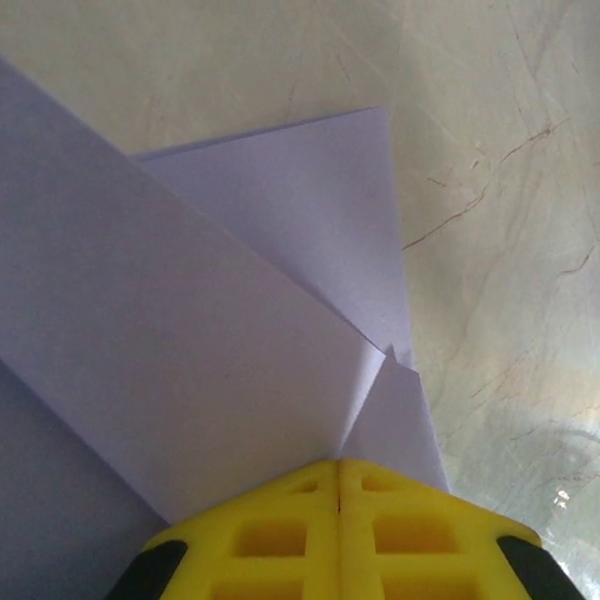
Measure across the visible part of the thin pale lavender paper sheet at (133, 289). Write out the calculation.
Physical size ≈ 3.0 cm
Edge pixels: (47, 403), (194, 210)
Apparent size = √((194 - 47)² + (403 - 210)²) = 243 px
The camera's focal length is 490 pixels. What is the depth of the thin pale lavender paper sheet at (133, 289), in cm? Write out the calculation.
Depth = focal length · physical size / apparent size = 490 · 3.0 / 243 = 6.0 cm
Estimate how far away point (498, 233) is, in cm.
12.3
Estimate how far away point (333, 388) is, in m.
0.089
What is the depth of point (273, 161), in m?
0.074
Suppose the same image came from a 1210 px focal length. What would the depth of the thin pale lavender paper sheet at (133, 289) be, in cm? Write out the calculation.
Depth = focal length · physical size / apparent size = 1210 · 3.0 / 243 = 14.9 cm
